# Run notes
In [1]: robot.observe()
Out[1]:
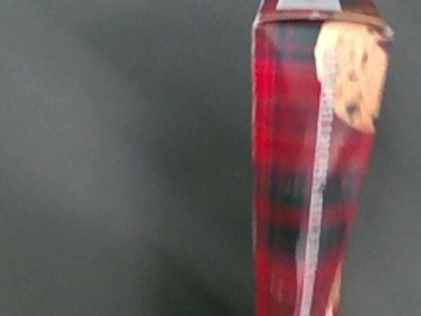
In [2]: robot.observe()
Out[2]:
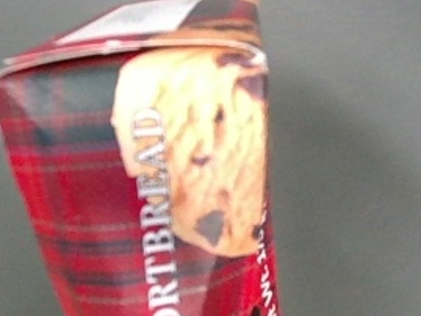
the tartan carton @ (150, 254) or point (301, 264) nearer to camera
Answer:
tartan carton @ (150, 254)
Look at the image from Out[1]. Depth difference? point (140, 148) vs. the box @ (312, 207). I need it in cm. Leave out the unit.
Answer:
7.3
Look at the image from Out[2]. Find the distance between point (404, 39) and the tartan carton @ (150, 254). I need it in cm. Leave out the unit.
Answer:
20.7
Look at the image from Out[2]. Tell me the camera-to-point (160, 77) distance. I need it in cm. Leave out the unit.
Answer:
7.6
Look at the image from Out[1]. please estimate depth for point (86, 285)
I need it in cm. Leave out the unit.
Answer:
29.2
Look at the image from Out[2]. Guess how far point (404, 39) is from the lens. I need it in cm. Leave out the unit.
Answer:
25.7
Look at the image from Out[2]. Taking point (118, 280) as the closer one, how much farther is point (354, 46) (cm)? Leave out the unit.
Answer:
17.5
